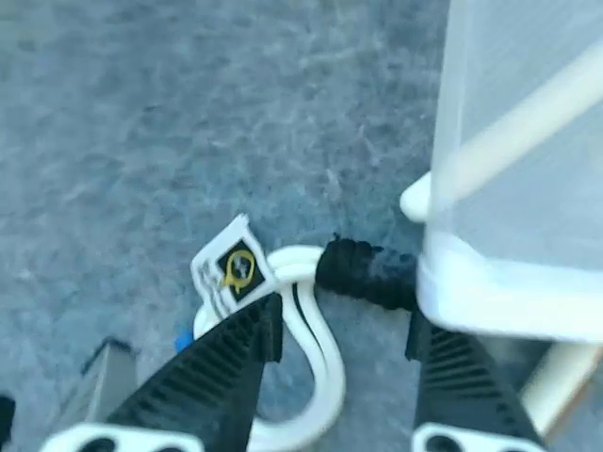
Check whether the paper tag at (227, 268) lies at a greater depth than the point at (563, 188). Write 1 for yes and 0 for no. 1
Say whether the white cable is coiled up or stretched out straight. The white cable is coiled up in a loop.
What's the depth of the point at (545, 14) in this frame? Depth: 4.4 in.
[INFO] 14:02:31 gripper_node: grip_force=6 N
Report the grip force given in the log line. The grip force is 6 N.
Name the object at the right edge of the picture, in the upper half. A translucent white plastic container.
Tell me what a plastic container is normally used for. It is normally used for holding or storing things.
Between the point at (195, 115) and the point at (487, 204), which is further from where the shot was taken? The point at (195, 115) is the farther one.
